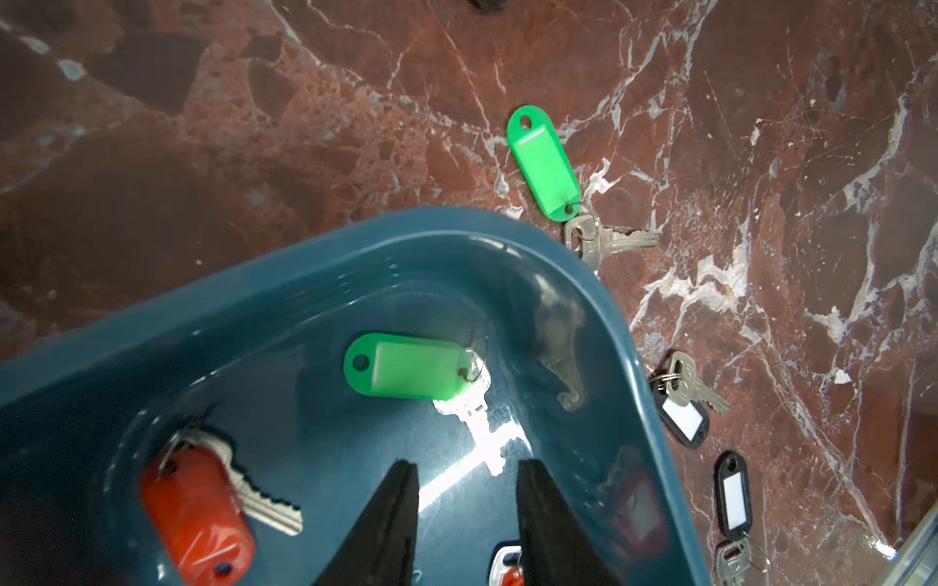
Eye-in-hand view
**Which is nearer the fingertip pads, the red-tagged key seen at (196, 507) or the green-tagged key seen at (406, 366)? Answer in a sentence.**
Between the green-tagged key seen at (406, 366) and the red-tagged key seen at (196, 507), the end-of-arm tool is nearest to the green-tagged key.

